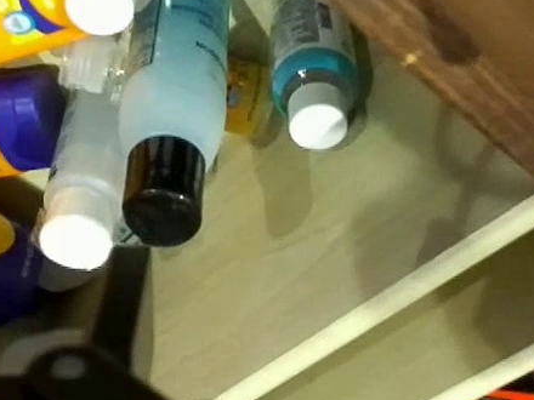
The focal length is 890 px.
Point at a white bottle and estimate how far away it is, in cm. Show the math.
Location: (175, 81)
Edges: (121, 110), (225, 115)
Size in pixels = √((225 − 121)² + (115 − 110)²) = 104 px
Physical size ≈ 3.7 cm
Depth = focal length × physical size / size in pixels = 890 × 3.7 / 104 = 31.7 cm
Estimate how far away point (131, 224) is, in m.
0.289
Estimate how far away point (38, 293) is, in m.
0.455
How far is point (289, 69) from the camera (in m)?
0.351
